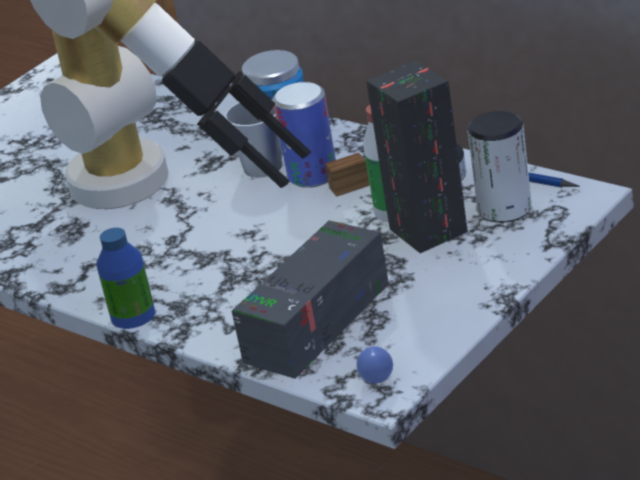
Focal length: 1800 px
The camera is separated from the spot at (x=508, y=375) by 2.9 metres.
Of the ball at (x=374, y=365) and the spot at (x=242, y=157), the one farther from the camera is the spot at (x=242, y=157).
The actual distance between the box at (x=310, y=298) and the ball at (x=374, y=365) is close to 0.1 metres.
